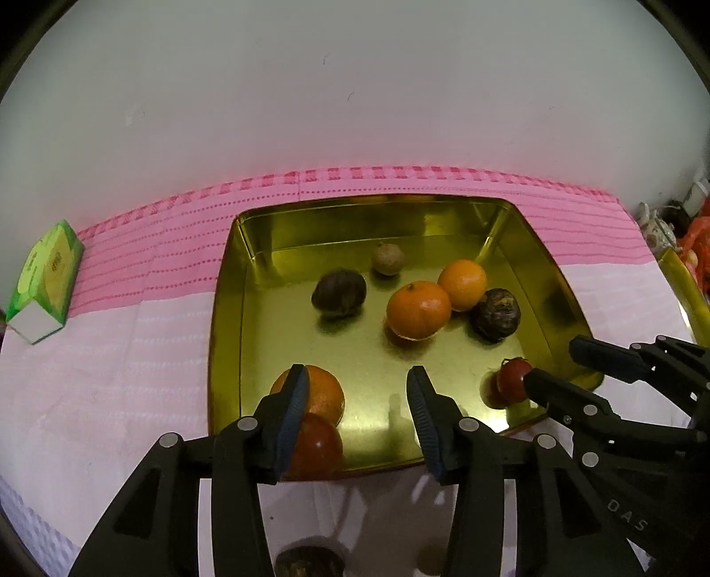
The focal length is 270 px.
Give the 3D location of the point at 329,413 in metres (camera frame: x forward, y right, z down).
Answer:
(0.131, -0.014, 0.058)

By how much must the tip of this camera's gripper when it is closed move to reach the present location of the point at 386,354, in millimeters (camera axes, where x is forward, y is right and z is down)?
(49, 20, 2)

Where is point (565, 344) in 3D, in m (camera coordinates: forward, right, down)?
(0.161, 0.157, 0.033)

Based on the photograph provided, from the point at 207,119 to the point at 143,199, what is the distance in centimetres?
14.0

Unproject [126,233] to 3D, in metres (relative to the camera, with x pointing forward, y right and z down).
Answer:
(0.239, -0.281, -0.081)

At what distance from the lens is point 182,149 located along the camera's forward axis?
227mm

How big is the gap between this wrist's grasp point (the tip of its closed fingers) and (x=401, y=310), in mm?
53

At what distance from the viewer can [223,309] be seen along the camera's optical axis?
15.0cm

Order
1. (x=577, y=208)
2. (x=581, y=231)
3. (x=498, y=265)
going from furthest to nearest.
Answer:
(x=577, y=208)
(x=581, y=231)
(x=498, y=265)

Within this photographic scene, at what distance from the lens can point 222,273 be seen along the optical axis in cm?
15.0

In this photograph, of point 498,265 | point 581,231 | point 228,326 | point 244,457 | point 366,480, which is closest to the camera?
point 244,457

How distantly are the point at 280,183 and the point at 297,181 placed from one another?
0.019m

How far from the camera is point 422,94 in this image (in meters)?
0.226

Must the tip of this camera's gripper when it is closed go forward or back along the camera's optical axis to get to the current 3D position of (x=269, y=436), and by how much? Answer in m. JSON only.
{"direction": "back", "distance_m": 0.059}

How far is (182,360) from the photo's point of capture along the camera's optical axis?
0.167 meters

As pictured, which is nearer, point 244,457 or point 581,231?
point 244,457

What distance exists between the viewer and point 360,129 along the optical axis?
257 mm

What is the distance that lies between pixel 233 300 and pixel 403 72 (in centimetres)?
26.9

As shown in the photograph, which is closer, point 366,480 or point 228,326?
point 366,480

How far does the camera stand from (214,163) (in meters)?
0.253

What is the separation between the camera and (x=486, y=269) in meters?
0.223

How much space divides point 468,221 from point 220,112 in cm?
27.2

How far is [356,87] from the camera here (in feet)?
0.709

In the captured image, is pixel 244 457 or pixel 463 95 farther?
pixel 463 95

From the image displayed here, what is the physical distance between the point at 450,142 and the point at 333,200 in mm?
195

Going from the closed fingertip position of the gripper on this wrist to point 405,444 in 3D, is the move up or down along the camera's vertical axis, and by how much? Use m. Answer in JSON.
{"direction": "down", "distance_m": 0.052}

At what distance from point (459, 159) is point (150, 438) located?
16.66 inches
